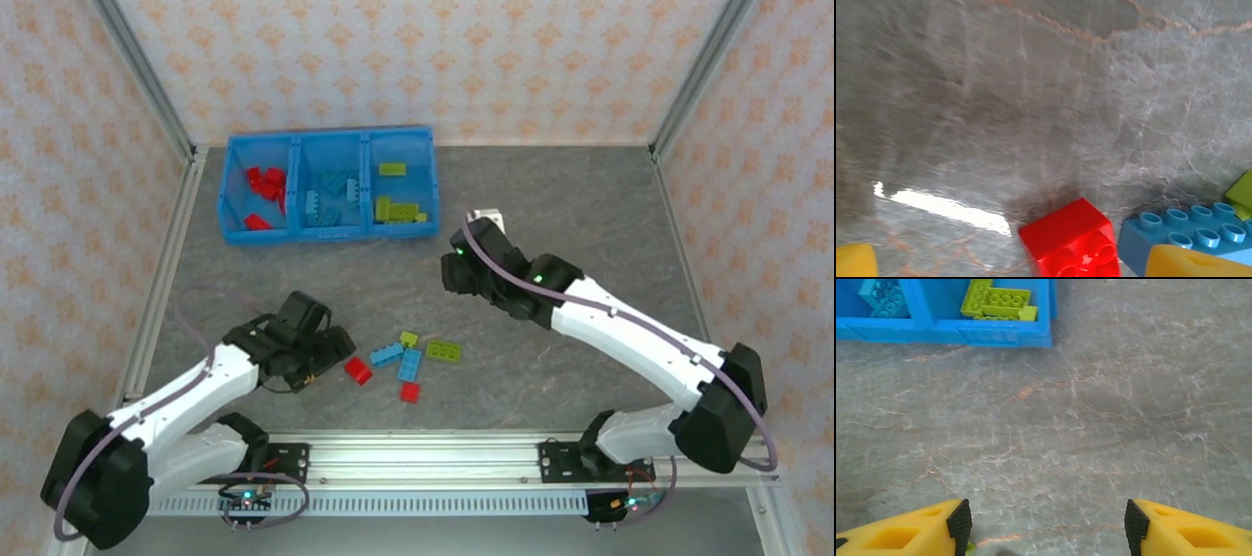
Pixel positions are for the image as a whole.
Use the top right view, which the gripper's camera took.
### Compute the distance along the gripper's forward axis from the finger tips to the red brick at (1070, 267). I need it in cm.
~1.7 cm

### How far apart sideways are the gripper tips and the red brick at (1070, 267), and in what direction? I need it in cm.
right 2.2 cm

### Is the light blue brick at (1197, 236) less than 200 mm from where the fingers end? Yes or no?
yes

